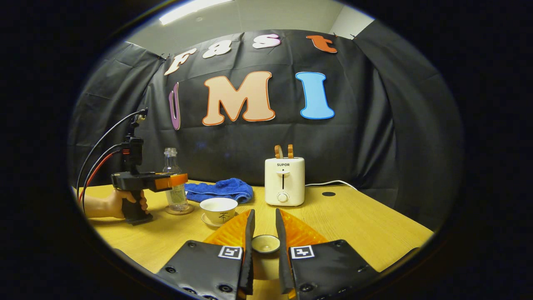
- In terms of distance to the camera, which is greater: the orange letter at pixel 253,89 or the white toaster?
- It's the orange letter.
